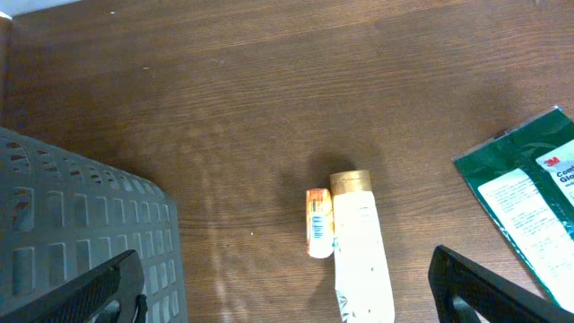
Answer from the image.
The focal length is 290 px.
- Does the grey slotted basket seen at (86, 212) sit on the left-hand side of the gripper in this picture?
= yes
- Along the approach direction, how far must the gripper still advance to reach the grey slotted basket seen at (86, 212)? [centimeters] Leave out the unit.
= 11.5
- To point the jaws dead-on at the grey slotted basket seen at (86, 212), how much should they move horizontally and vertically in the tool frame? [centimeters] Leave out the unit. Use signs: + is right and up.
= (-15.7, -6.3)
